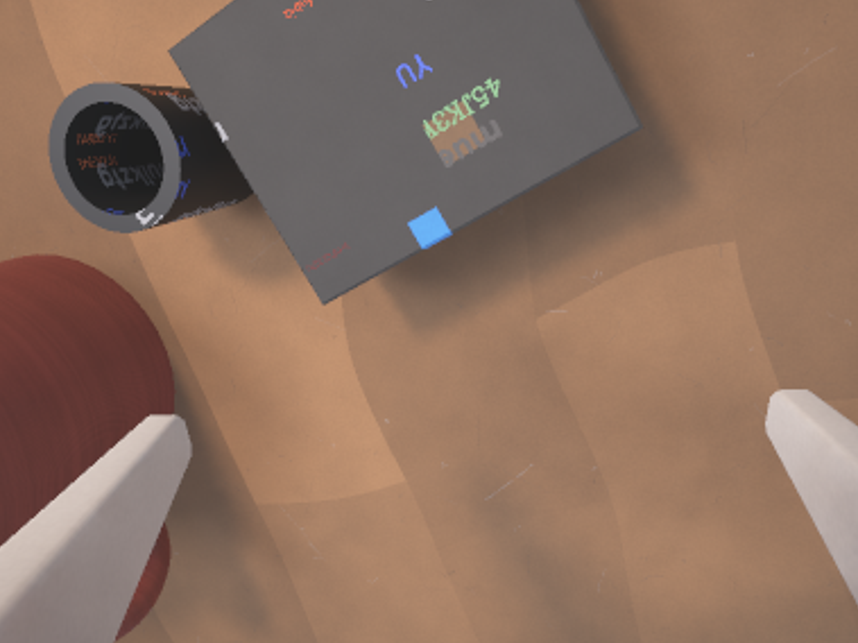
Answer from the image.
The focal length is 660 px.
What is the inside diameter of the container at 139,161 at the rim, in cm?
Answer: 2.7 centimetres
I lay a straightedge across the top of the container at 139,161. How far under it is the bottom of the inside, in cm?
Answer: 4.2 centimetres
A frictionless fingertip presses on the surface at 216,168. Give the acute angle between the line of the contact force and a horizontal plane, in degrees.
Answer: 1 deg
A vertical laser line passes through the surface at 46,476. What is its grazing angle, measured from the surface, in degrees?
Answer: 0 deg
